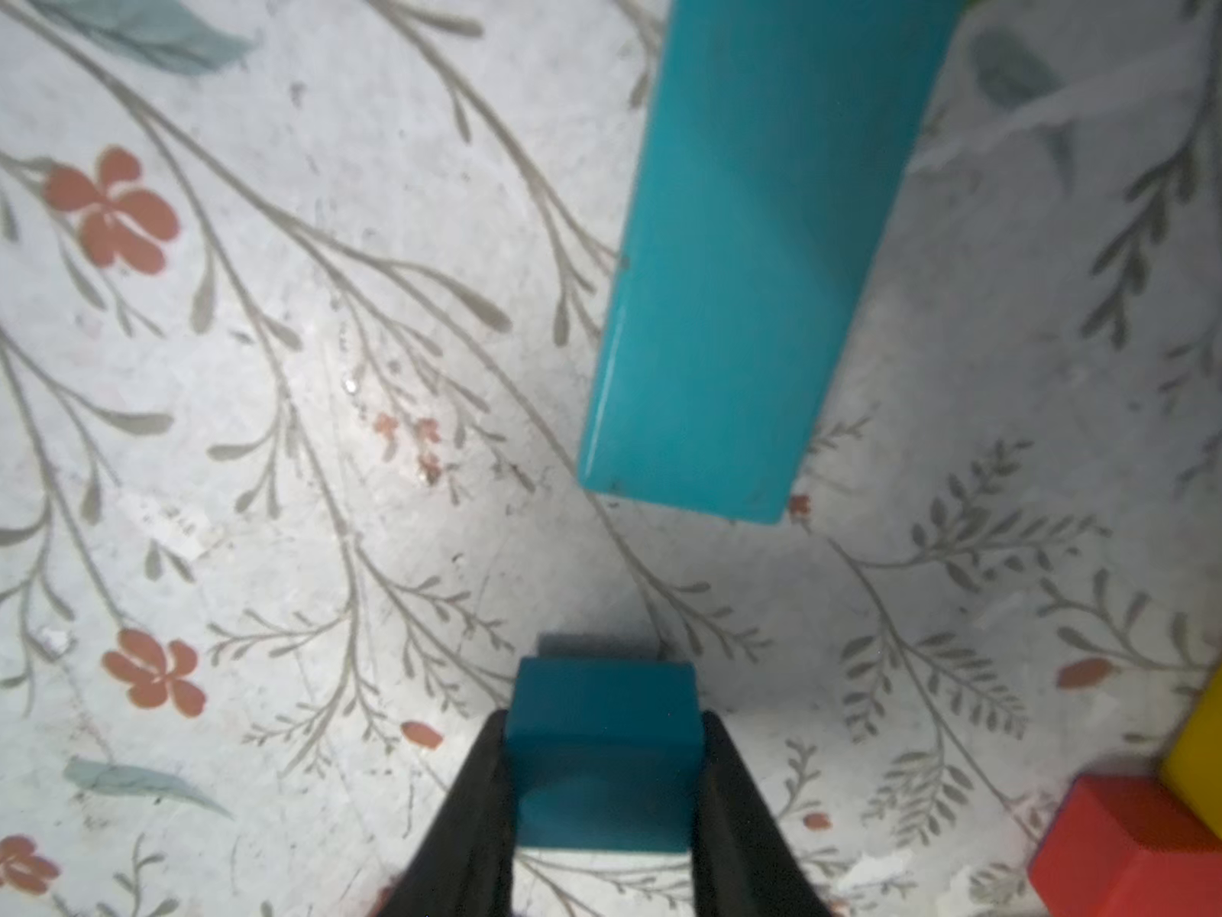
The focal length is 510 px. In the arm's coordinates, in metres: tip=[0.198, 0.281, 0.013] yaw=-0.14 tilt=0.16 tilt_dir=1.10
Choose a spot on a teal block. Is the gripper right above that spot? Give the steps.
Teal block: pixel (792, 84)
Going straight down, the gripper lands at: (612, 742)
Gap right in the picture ≈ 0.018 m
Gap up in the picture ≈ 0.094 m
Picture right, in the arm's axes = (cos(yaw), sin(yaw)) = (cos(-0.14), sin(-0.14)) = (0.990, -0.140)
Picture up, in the arm's axes = (-sin(yaw), cos(yaw)) = (0.140, 0.990)
Move = gap right × picture right + gap up × picture up = 0.018 × (0.990, -0.140) + 0.094 × (0.140, 0.990) = (0.031, 0.091) m
Goal = tip + move = (0.198, 0.281) + (0.031, 0.091) = (0.229, 0.372) m
Distance to move = √(0.031² + 0.091²) = 0.096 m
Lined up (within 0.02 m)? 0.096 ≥ 0.02, so no
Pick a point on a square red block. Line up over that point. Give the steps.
Square red block: pixel (1128, 857)
Going straight down, the gripper lands at: (612, 742)
Gap right in the picture ≈ 0.101 m
Gap up in the picture ≈ -0.024 m
Picture right, in the arm's axes = (cos(yaw), sin(yaw)) = (cos(-0.14), sin(-0.14)) = (0.990, -0.140)
Picture up, in the arm's axes = (-sin(yaw), cos(yaw)) = (0.140, 0.990)
Move = gap right × picture right + gap up × picture up = 0.101 × (0.990, -0.140) + (-0.024) × (0.140, 0.990) = (0.097, -0.038) m
Goal = tip + move = (0.198, 0.281) + (0.097, -0.038) = (0.295, 0.243) m
Distance to move = √(0.097² + (-0.038)²) = 0.104 m
Already lined up (within 0.02 m)? 0.104 ≥ 0.02, so no
